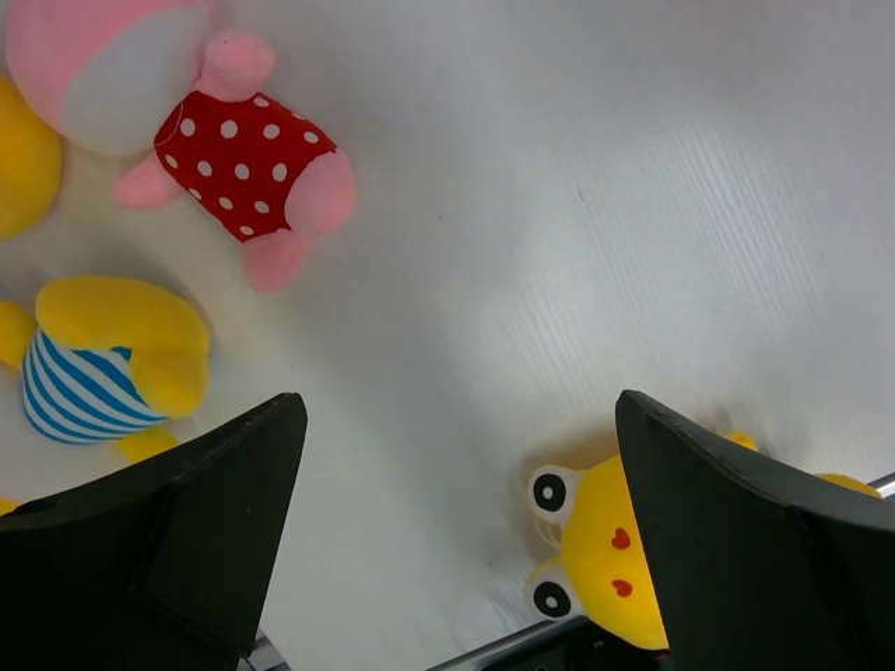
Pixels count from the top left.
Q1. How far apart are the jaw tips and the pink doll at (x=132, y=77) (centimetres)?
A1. About 21.6 cm.

